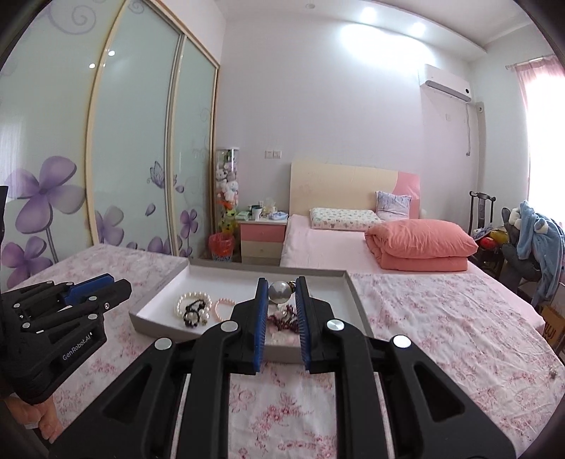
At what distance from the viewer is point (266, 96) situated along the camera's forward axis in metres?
2.07

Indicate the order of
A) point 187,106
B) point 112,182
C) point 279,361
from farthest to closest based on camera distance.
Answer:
point 187,106 → point 112,182 → point 279,361

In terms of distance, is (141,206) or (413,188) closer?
(141,206)

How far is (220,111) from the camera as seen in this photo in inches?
84.41

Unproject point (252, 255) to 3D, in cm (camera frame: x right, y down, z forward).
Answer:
(-29.2, 26.3, 214.1)

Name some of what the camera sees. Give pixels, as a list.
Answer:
- grey pearl bead [279,291]
- pink bead bracelet [223,307]
- white pearl bracelet [192,297]

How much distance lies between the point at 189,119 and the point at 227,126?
0.60 m

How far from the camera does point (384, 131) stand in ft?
6.74

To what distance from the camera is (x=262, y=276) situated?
0.41m

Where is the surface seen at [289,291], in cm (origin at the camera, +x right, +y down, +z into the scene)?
(0.5, 4.3, 14.8)

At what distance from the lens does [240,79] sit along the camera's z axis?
2029 millimetres

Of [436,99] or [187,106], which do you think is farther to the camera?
[436,99]

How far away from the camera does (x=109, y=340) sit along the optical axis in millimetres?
205

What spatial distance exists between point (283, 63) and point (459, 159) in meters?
2.47

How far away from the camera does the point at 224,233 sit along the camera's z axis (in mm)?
2218

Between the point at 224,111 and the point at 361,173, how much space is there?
5.447 ft

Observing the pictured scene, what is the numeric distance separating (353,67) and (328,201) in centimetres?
163.1

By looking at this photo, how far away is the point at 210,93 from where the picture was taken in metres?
1.95
